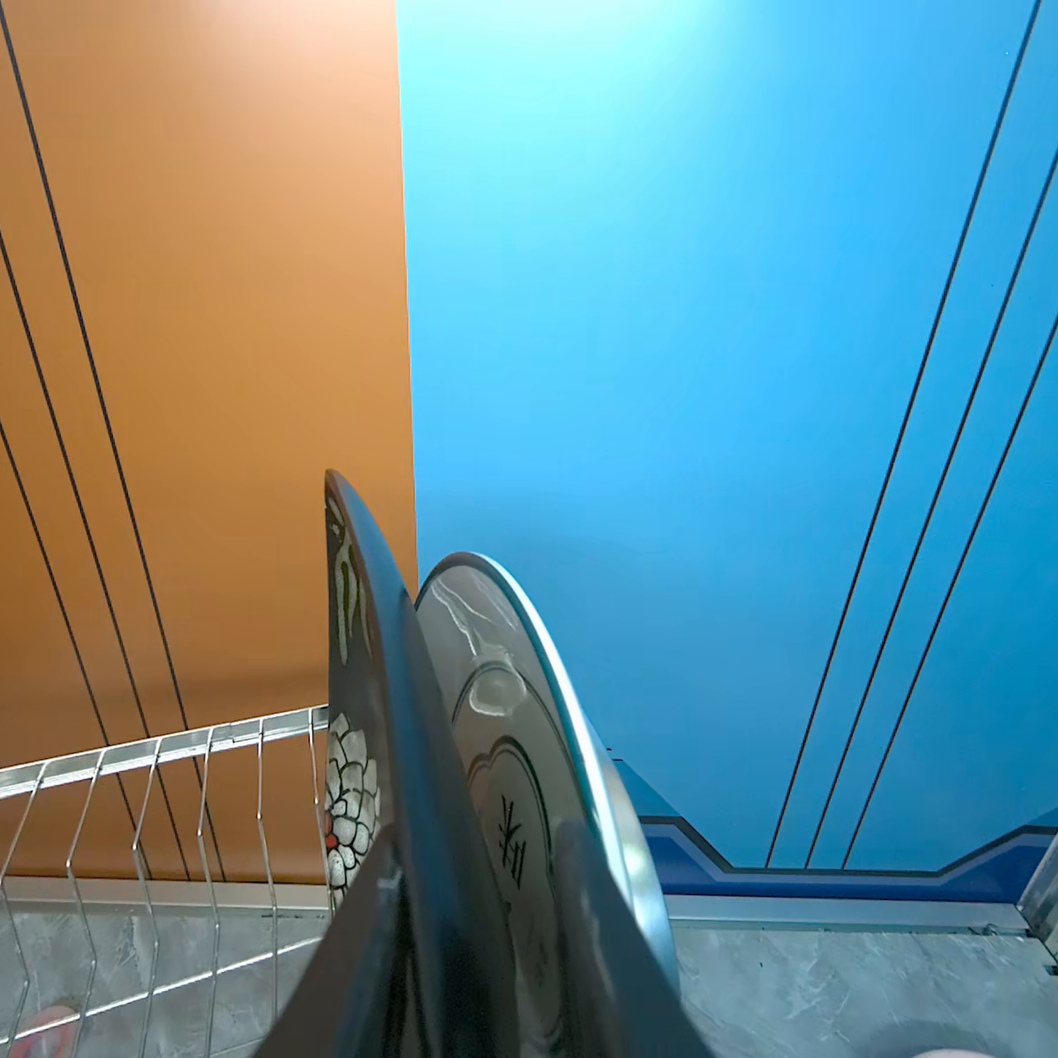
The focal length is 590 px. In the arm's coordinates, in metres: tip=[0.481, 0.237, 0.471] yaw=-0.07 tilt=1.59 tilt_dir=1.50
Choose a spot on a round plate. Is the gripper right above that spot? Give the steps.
Round plate: pixel (563, 765)
Going straight down, the gripper lands at: (474, 852)
Offset right in the image ≈ 0.018 m
Offset up in the image ≈ 0.019 m
Image right, in the arm's axes = (cos(yaw), sin(yaw)) = (cos(-0.07), sin(-0.07)) = (0.998, -0.070)
Image up, in the arm's axes = (-sin(yaw), cos(yaw)) = (0.070, 0.998)
Move = offset right × image right + offset up × image up = 0.018 × (0.998, -0.070) + 0.019 × (0.070, 0.998) = (0.019, 0.018) m
New position = tip + move = (0.481, 0.237) + (0.019, 0.018) = (0.500, 0.255) m
Distance to move = √(0.019² + 0.018²) = 0.026 m
Lined up (within 0.02 m)? 0.026 ≥ 0.02, so no
